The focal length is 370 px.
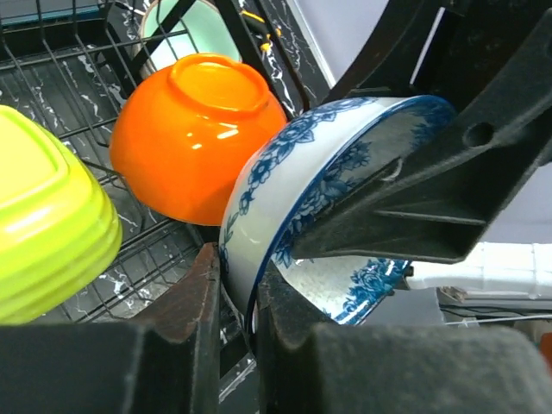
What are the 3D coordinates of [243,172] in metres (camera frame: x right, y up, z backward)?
(-0.012, 0.013, -0.137)

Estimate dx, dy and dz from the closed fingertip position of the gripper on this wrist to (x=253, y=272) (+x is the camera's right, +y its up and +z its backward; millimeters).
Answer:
(8, -1, 35)

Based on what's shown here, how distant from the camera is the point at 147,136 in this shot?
191mm

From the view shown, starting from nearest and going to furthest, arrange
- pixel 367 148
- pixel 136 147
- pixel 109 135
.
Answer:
pixel 367 148 → pixel 136 147 → pixel 109 135

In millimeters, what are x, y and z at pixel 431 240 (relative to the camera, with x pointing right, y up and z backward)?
(70, -15, -175)

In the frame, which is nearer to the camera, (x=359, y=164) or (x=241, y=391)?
(x=359, y=164)

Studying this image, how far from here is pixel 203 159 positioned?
7.54 inches

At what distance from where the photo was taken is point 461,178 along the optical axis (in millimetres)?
160

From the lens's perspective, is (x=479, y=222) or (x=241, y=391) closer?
(x=479, y=222)

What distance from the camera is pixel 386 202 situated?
0.504 ft

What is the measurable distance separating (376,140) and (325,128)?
4.2 cm

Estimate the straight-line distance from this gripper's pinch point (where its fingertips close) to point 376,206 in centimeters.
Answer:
5.8

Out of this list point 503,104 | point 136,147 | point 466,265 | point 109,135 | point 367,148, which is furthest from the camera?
point 466,265

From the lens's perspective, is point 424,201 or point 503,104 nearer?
point 503,104

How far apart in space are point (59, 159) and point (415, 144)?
0.478 feet

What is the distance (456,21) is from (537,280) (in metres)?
0.39

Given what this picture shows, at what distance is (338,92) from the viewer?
0.582 ft

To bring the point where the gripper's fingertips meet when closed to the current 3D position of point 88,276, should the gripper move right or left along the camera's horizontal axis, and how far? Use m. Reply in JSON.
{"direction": "left", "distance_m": 0.071}

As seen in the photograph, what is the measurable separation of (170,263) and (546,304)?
0.59 meters

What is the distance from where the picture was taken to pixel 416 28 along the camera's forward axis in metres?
0.16

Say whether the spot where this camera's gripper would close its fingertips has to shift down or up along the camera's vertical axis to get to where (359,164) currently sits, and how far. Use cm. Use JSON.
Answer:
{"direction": "up", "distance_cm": 3.7}

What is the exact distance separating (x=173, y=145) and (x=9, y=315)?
0.343 ft

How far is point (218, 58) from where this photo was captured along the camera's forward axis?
0.22 meters

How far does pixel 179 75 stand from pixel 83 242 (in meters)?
0.10

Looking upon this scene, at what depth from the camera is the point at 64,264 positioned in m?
0.15

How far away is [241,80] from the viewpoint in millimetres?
216

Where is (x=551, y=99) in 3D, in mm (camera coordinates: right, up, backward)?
(85, 33, -122)
